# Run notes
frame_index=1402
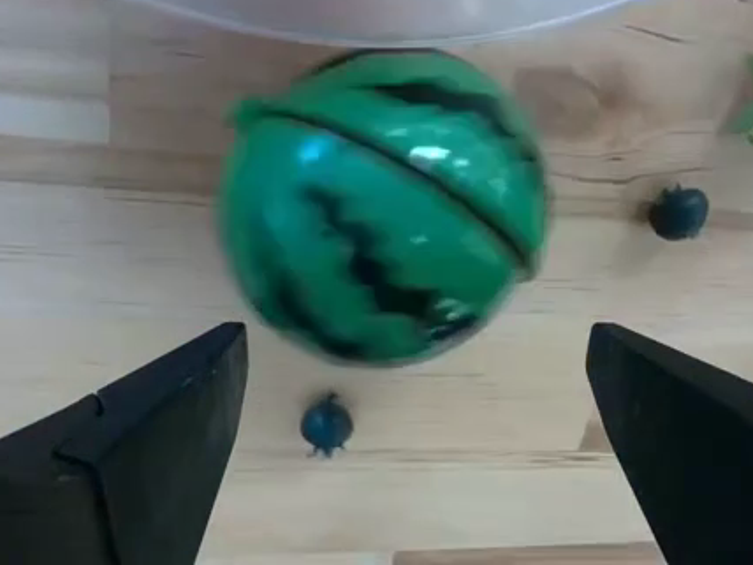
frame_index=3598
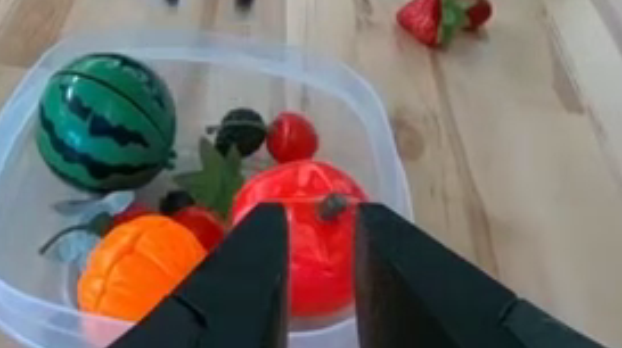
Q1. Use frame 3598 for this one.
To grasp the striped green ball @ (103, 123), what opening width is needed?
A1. 5.9cm

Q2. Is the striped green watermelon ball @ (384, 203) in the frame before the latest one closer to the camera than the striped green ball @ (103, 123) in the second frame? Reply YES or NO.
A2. YES

